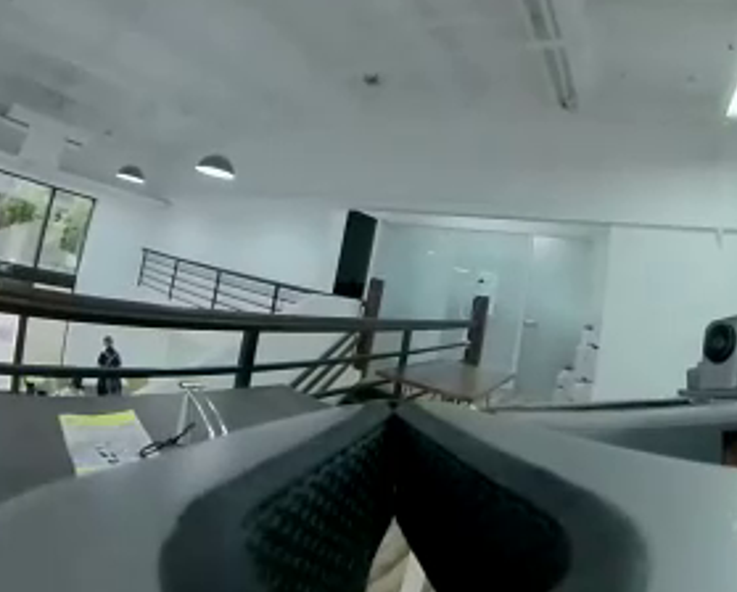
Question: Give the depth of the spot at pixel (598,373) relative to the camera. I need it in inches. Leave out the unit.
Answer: 145.5

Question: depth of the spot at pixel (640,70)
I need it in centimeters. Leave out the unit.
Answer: 280.1

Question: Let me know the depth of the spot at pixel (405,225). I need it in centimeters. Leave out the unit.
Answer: 634.0

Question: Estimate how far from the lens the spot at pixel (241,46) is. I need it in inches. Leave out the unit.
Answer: 150.3

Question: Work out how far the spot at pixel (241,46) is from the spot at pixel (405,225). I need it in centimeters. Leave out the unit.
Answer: 364.5

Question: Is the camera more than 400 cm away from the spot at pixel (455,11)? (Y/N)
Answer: N

